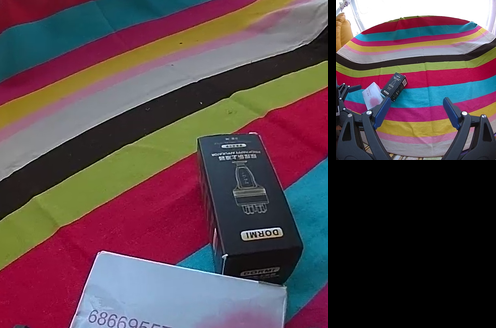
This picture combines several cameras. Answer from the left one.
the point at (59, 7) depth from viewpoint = 36.8 cm.
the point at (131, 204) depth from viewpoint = 20.2 cm.
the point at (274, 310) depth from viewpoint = 10.9 cm.
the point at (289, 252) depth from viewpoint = 12.7 cm.
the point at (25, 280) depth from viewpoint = 16.7 cm.
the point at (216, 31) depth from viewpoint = 41.9 cm.
